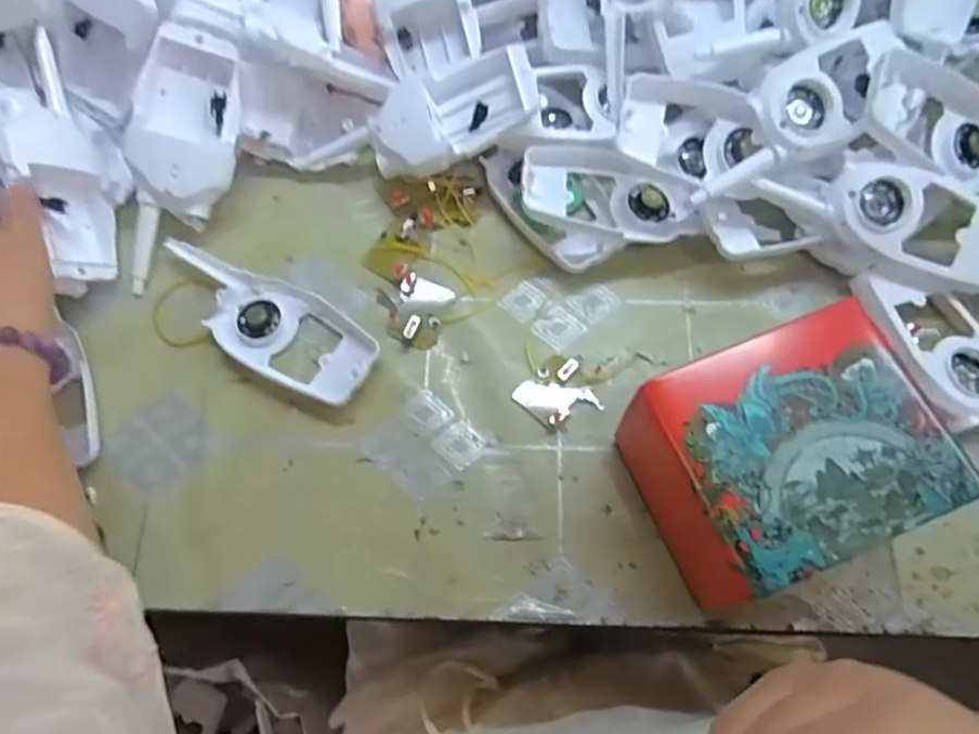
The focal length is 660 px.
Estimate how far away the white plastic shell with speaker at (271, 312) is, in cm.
42.2
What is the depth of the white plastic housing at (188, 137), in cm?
42.2
